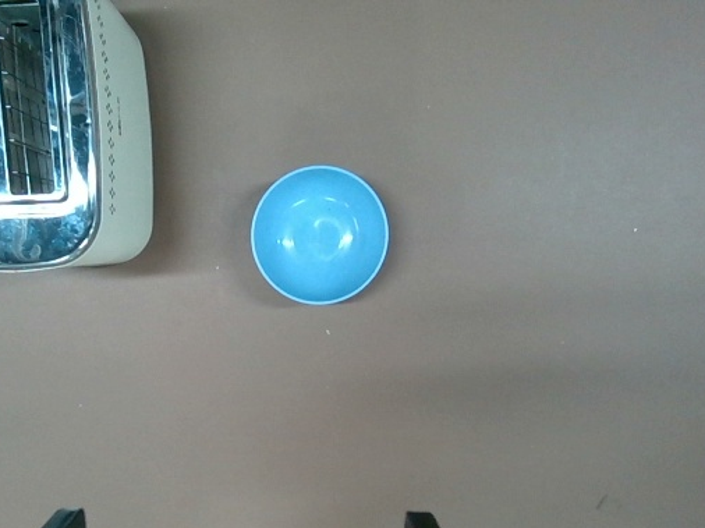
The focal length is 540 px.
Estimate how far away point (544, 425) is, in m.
0.606
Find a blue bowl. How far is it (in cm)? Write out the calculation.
Position in the image: (319, 237)
Endpoints: (319, 166), (319, 304)
Apparent size = 304 - 166 = 138 px
True size ≈ 13.7 cm
Distance from the camera = focal length · true size / apparent size = 540 · 13.7 / 138 = 53.6 cm
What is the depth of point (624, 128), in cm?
55.3
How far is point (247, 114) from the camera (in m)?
0.569
